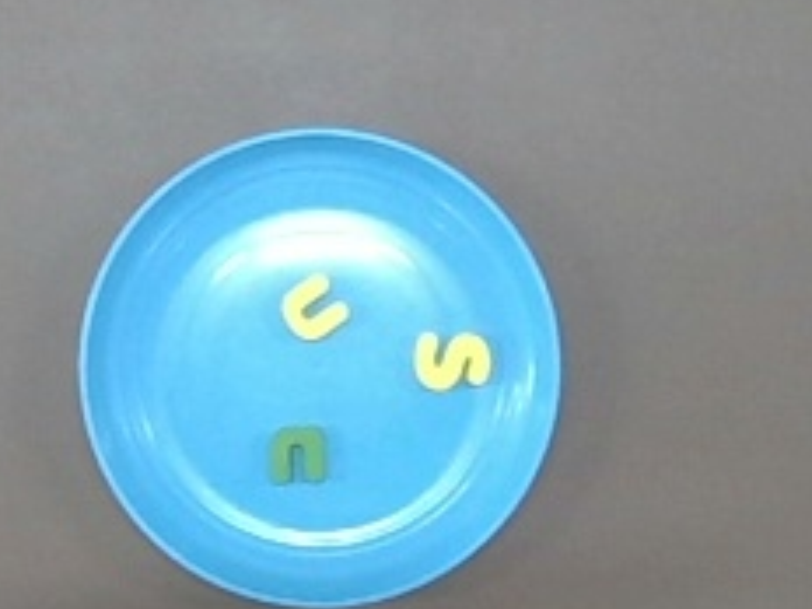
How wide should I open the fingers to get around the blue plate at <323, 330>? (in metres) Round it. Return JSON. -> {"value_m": 0.20}
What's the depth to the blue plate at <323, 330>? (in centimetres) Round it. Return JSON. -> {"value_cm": 57}
